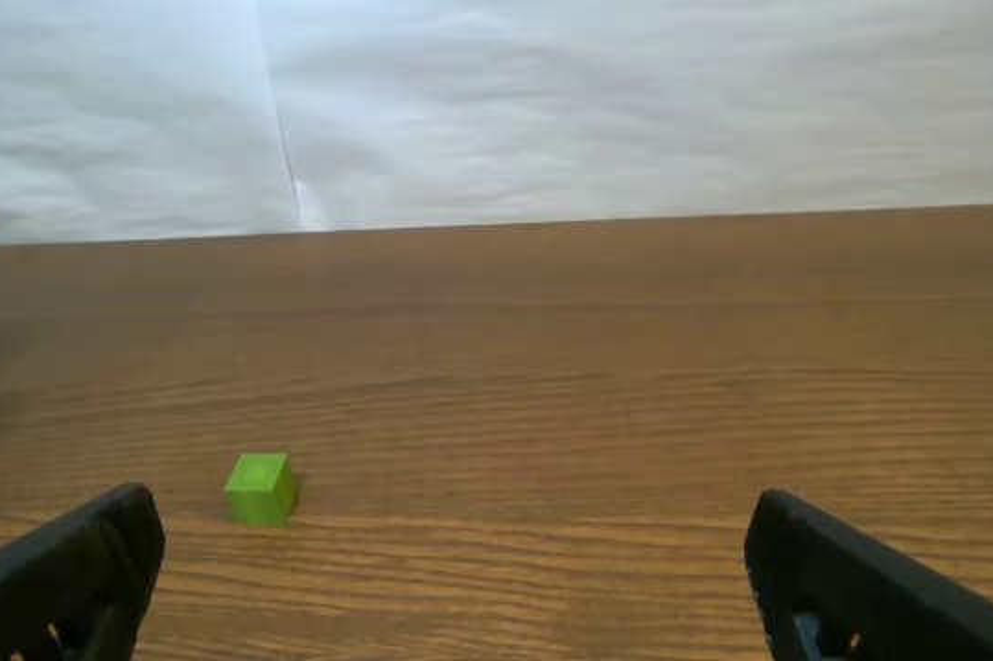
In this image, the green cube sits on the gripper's left.
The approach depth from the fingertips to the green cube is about 6 inches.
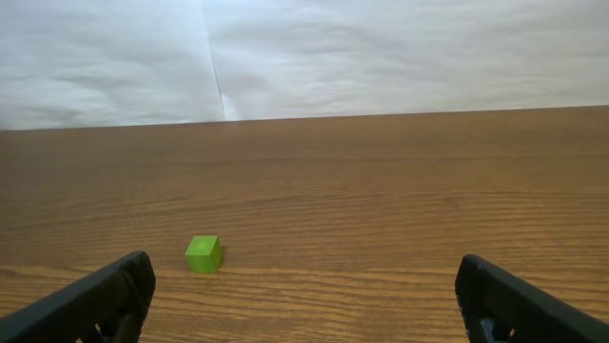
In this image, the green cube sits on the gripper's left.
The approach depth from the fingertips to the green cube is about 5 inches.
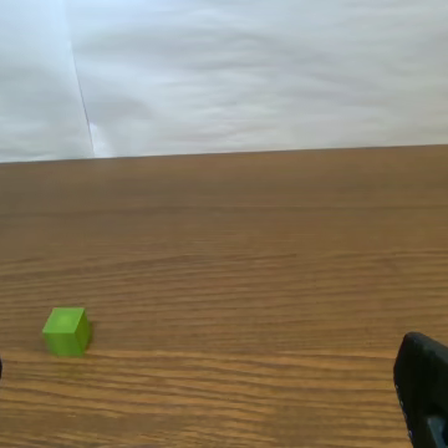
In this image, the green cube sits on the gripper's left.
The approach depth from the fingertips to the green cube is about 6 inches.
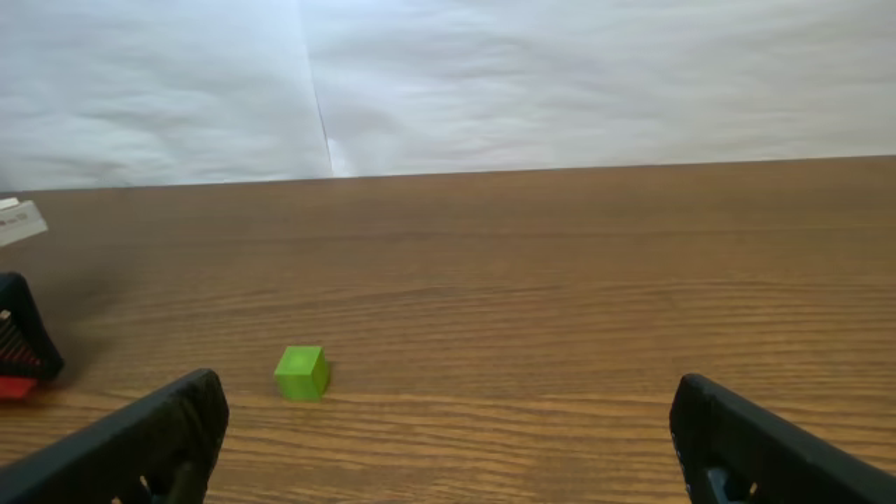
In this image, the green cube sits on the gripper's left.
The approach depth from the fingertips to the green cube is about 6 inches.
